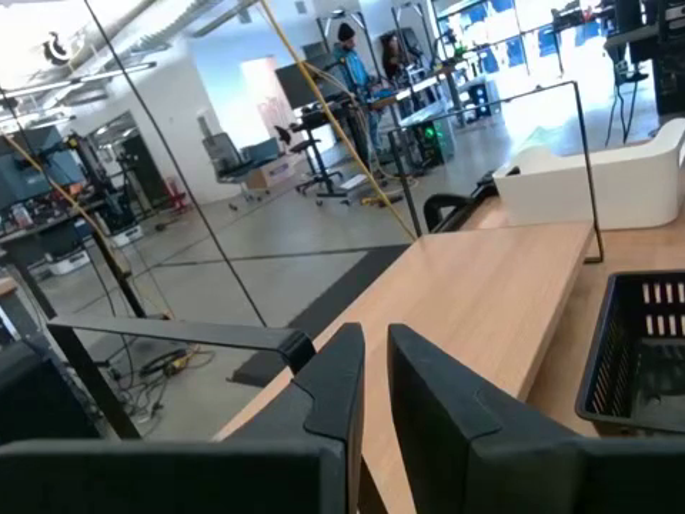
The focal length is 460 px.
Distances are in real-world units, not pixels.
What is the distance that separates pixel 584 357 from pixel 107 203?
3.099 m

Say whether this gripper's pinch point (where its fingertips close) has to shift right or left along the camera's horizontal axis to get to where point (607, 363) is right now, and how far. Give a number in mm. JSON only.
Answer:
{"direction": "right", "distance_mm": 156}

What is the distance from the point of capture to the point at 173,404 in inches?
89.17

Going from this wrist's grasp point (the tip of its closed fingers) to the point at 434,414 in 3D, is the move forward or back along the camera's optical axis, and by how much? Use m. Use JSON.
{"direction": "back", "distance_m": 0.037}

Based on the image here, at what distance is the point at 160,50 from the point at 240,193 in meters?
1.857

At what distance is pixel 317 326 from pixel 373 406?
7.307ft

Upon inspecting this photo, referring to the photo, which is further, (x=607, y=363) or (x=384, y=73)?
(x=384, y=73)

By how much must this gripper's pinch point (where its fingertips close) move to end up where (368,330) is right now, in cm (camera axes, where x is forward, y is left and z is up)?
(31.1, -1.5, -4.7)

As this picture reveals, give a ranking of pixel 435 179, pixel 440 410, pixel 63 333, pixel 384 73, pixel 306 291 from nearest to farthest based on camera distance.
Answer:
1. pixel 440 410
2. pixel 63 333
3. pixel 306 291
4. pixel 435 179
5. pixel 384 73

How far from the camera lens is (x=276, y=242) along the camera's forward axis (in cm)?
426.6

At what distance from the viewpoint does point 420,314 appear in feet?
1.376

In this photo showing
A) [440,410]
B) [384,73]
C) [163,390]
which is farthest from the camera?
[384,73]

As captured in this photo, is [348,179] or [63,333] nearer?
[63,333]

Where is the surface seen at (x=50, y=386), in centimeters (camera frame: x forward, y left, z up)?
(201.3, 129.5, -57.4)

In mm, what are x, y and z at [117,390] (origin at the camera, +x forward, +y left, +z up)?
(2597, 1282, -761)

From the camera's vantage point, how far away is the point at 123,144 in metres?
5.407

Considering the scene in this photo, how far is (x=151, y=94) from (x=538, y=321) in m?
5.952

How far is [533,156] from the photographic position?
64.5 cm

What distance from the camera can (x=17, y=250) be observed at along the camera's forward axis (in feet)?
8.385

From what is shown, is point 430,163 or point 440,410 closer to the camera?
point 440,410

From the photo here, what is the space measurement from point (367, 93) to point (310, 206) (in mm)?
1311

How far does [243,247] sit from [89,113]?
250.8 cm

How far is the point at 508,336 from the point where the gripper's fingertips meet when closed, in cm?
26.2

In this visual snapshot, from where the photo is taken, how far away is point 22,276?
103.52 inches

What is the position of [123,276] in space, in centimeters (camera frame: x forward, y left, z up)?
(314.7, 150.6, -13.3)

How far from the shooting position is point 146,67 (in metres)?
5.191

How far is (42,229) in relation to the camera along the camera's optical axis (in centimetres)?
254.9
